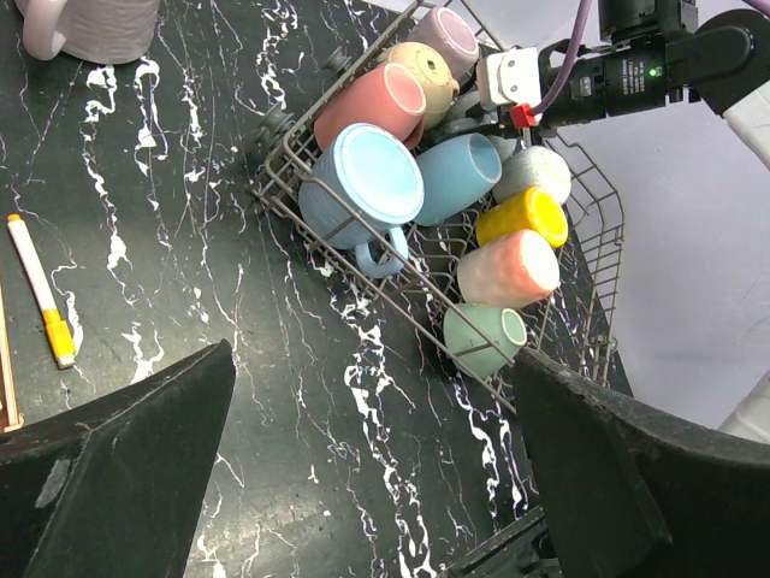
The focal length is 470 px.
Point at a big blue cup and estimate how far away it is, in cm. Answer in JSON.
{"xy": [367, 167], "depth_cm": 42.1}
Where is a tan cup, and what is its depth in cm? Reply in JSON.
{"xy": [418, 57], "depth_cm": 51.2}
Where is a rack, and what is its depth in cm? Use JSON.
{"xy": [570, 325], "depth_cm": 72.2}
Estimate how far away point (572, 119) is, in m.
0.451
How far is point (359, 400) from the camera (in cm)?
45.8
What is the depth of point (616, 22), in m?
0.404
